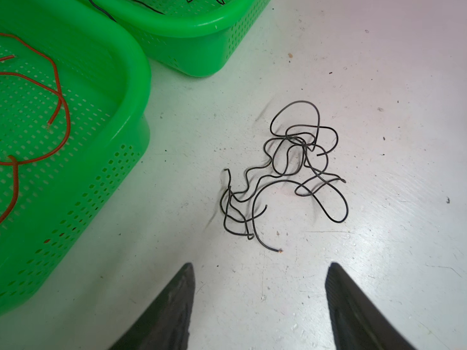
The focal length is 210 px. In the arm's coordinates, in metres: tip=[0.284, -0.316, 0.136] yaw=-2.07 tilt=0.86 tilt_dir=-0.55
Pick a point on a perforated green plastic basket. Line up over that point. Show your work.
Perforated green plastic basket: pixel (7, 121)
Going straight down, the gripper lands at: (252, 263)
Gap right in the image: about -0.269 m
Gap up in the image: about 0.136 m
Image right, in the arm's axes = (cos(yaw), sin(yaw)) = (cos(-2.07), sin(-2.07)) = (-0.479, -0.878)
Image up, in the arm's axes = (-sin(yaw), cos(yaw)) = (0.878, -0.479)
Move = gap right * image right + gap up * image up = -0.269 * (-0.479, -0.878) + 0.136 * (0.878, -0.479) = (0.248, 0.171) m
Target = tip + move = (0.284, -0.316) + (0.248, 0.171) = (0.532, -0.145) m
Distance to move = sqrt(0.248^2 + 0.171^2) = 0.301 m
Lined up before moving (within 0.02 m)? 0.301 >= 0.02, so no
